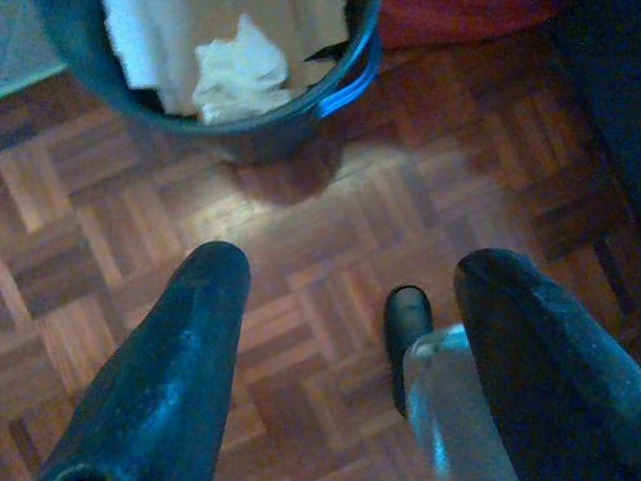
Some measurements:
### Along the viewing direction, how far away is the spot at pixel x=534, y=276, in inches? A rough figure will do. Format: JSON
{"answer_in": 3}

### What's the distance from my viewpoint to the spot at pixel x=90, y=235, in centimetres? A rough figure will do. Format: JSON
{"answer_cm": 64}

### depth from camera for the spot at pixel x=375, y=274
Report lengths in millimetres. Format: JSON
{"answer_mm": 638}

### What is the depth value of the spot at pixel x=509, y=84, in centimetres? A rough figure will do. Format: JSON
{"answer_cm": 64}

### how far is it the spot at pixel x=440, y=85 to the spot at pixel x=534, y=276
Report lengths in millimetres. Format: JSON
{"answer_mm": 627}

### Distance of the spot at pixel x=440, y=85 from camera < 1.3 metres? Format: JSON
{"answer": true}

